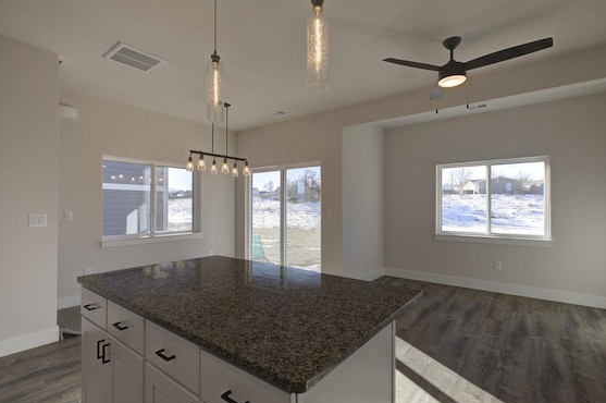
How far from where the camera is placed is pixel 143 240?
4.69 meters

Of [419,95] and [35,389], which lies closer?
[35,389]

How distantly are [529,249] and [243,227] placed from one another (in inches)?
191

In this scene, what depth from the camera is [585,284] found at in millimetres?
3876

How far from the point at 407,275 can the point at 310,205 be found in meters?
2.17

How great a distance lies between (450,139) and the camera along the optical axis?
16.3ft

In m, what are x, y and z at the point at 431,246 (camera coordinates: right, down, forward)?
(2.23, 0.78, 5.13)

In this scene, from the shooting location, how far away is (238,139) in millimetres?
6263

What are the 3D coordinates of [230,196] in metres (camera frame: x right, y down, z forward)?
(-1.47, -0.10, 6.11)

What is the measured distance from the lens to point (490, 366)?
2.44 meters

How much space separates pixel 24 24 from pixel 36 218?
5.49ft

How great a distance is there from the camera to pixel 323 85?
1348 mm

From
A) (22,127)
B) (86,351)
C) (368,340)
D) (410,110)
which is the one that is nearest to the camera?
(368,340)

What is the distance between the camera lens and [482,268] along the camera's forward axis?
15.2ft

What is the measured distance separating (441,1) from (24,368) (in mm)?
4411

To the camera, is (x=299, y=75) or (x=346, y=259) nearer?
(x=299, y=75)

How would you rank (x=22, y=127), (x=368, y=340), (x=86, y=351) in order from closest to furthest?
(x=368, y=340), (x=86, y=351), (x=22, y=127)

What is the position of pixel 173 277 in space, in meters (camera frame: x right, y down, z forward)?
(-0.79, 0.46, 1.83)

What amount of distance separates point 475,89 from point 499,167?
1.66 metres

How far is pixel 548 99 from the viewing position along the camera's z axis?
13.3ft

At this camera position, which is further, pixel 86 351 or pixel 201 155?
pixel 201 155

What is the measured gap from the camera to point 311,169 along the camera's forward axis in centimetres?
521

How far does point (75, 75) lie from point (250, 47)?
2.20 metres
